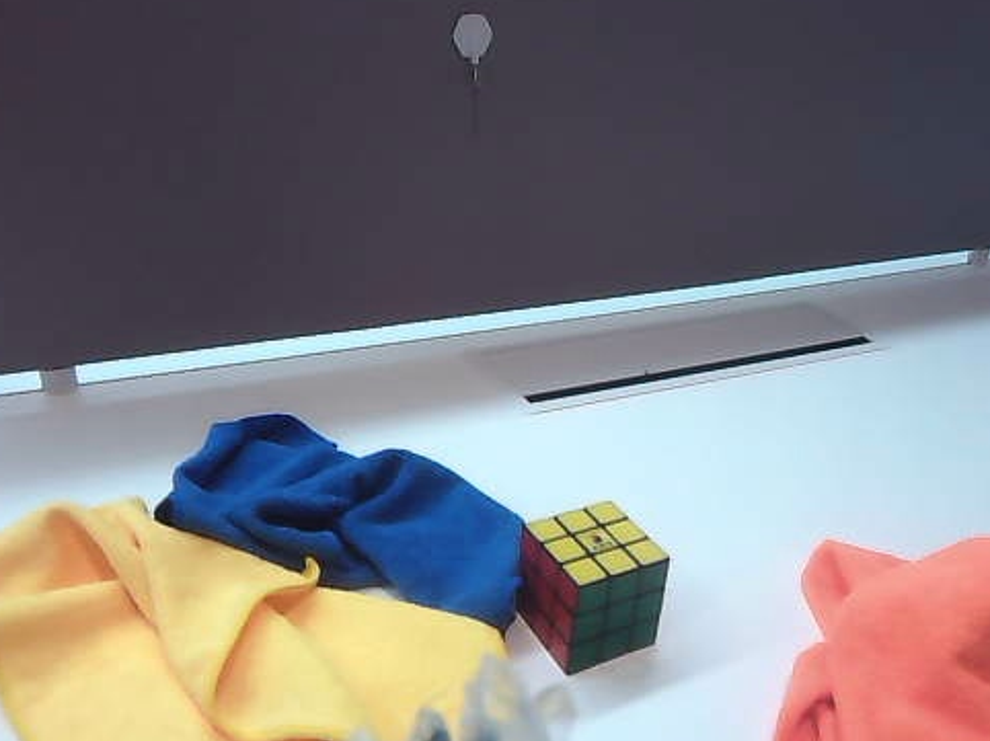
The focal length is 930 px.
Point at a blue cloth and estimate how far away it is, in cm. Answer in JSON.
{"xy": [335, 503], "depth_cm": 53.3}
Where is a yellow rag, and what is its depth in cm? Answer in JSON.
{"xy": [140, 651], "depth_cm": 45.7}
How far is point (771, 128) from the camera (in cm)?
87.6
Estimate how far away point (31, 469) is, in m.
0.59
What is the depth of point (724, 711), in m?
0.47
